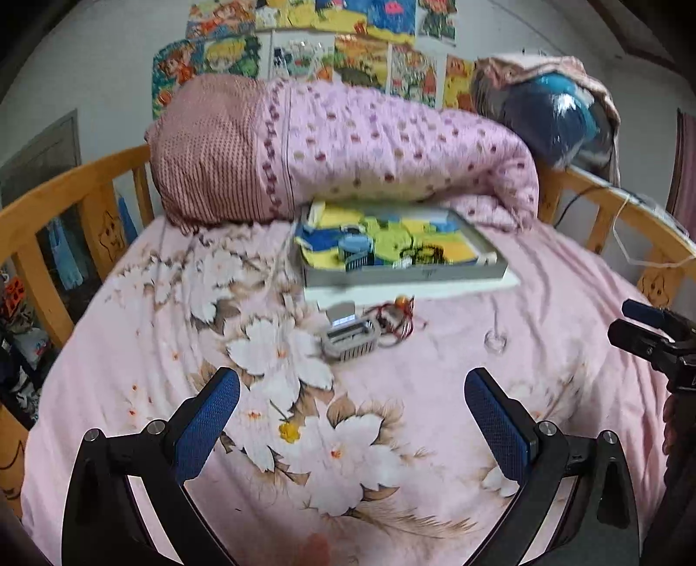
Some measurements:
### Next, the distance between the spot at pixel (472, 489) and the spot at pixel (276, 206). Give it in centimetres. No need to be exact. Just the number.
53

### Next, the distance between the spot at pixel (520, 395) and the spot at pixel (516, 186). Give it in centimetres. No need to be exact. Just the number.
53

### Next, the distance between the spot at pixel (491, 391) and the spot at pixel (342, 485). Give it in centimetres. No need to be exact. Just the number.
15

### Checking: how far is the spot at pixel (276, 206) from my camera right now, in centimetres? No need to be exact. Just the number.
50

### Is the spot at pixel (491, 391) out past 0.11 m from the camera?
no

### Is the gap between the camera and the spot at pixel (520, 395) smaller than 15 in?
yes

